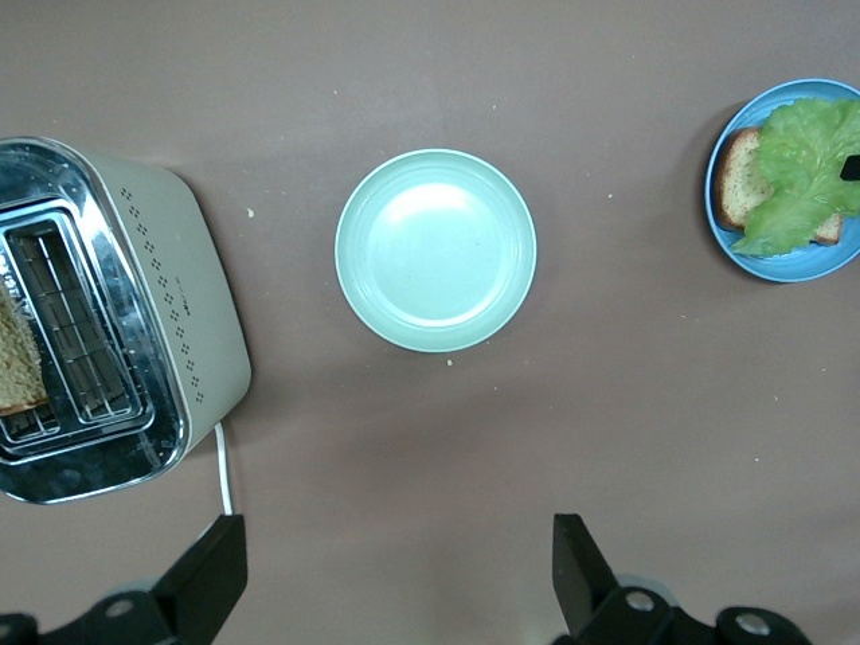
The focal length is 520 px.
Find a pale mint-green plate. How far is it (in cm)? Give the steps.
Location: (437, 250)
Edge pixels: (436, 149), (436, 352)
Apparent size = 352 − 149 = 203 px
Physical size ≈ 20.0 cm
Distance from the camera = focal length × physical size / apparent size = 520 × 20.0 / 203 = 51.2 cm
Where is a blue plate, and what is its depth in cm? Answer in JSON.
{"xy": [780, 269], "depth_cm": 54.2}
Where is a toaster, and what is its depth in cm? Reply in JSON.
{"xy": [176, 297], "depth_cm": 39.9}
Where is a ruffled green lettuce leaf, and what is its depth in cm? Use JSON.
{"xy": [806, 176], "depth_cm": 49.9}
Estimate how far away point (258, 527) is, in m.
0.582
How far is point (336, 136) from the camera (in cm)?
51.0
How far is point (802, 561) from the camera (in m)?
0.624
